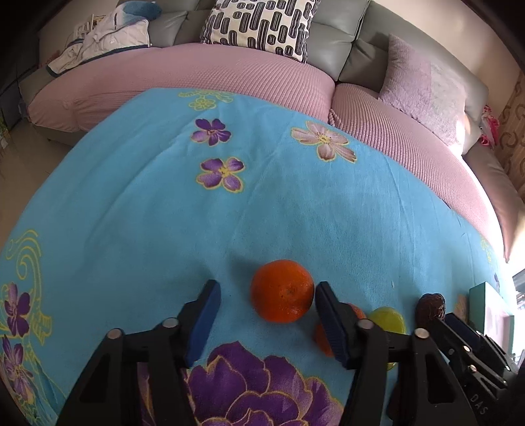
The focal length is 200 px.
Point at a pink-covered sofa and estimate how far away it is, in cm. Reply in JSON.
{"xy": [197, 75], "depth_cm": 30.0}
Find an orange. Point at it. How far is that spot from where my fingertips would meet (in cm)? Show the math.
Where the fingertips would meet: at (265, 283), depth ≈ 13.1 cm
Orange: at (282, 290), depth ≈ 10.7 cm
Ahead = object depth - fingertip depth = 10.7 - 13.1 = -2.4 cm
Right of the fingertips ≈ 0.9 cm
Down from the fingertips ≈ -0.2 cm
Total distance = √(ahead² + right² + down²) = √((-2.4)² + 0.9² + (-0.2)²) = 2.6 cm
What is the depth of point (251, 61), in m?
0.372
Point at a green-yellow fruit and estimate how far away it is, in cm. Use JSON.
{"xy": [387, 319], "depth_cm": 11.0}
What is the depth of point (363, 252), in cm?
16.0
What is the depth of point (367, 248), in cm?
16.4
